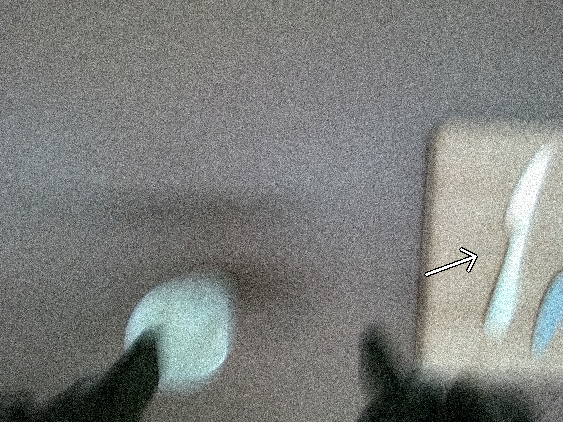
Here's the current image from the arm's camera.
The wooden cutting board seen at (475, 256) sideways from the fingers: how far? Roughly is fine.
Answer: Right: 193 millimeters.
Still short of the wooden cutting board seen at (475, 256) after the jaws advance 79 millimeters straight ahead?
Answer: Yep.
